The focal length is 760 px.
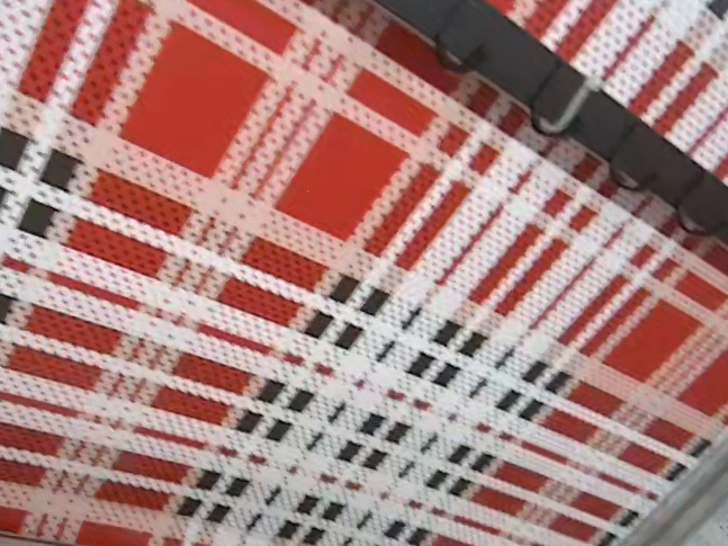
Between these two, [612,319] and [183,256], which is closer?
[183,256]

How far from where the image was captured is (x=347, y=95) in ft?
1.590

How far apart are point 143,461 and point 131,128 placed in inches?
10.59

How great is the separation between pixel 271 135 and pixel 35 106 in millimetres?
143

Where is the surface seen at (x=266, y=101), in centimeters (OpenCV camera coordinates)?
(-6.2, -9.5, 46.6)

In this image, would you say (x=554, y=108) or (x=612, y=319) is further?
(x=612, y=319)

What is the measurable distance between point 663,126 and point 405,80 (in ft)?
0.671

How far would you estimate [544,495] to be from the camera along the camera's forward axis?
2.639 feet

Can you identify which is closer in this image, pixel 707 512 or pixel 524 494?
pixel 524 494

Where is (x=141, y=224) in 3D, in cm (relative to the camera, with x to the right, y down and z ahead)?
(-14.5, -2.9, 47.7)

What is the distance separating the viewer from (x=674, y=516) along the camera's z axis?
2.858 feet

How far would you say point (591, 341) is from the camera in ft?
2.296

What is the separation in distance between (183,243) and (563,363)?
1.211ft

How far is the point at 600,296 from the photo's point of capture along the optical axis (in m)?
0.674

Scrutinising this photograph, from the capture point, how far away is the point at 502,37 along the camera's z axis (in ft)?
1.499

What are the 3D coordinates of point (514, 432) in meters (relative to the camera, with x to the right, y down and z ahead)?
(0.134, 0.142, 0.738)

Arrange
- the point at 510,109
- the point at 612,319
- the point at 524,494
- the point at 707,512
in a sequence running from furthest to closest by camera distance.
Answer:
the point at 707,512 → the point at 524,494 → the point at 612,319 → the point at 510,109

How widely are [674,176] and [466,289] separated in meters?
0.154

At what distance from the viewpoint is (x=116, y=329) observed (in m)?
0.511

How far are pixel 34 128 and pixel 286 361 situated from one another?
25.7cm

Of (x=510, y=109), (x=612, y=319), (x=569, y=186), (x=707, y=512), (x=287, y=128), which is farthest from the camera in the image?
(x=707, y=512)

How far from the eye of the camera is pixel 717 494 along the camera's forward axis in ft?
2.807

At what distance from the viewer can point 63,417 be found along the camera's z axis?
20.94 inches
